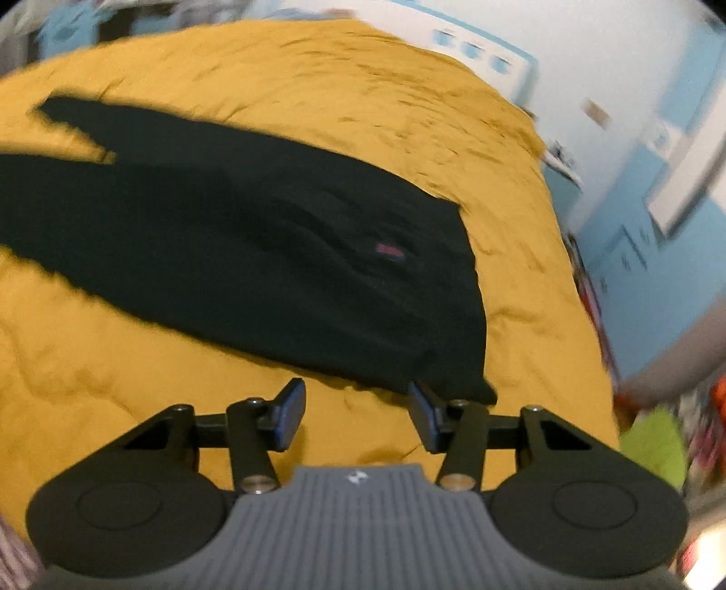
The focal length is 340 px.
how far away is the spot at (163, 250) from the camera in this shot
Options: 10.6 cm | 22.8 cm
22.8 cm
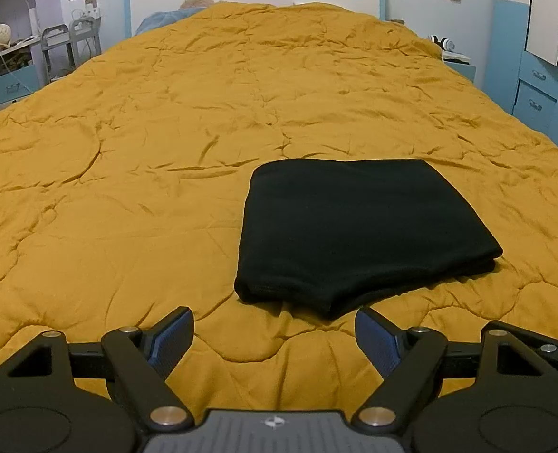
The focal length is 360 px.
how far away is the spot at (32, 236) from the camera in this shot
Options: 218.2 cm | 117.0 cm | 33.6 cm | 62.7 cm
33.6 cm
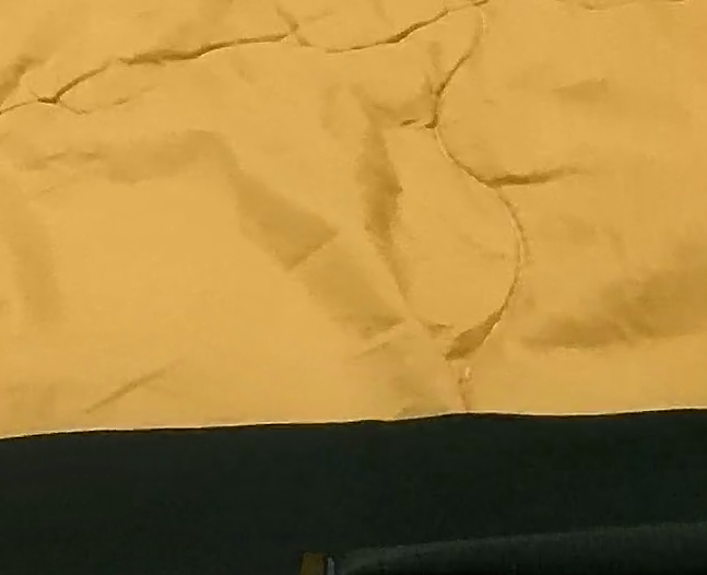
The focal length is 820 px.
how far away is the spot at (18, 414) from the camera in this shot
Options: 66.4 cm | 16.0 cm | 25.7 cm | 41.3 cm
25.7 cm
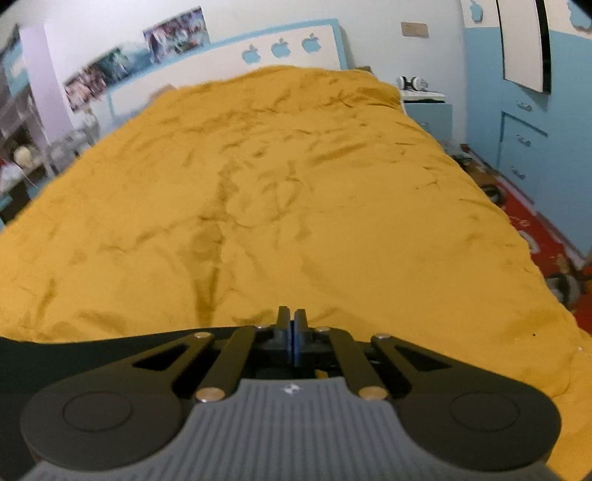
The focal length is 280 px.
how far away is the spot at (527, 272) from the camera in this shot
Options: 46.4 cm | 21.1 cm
21.1 cm
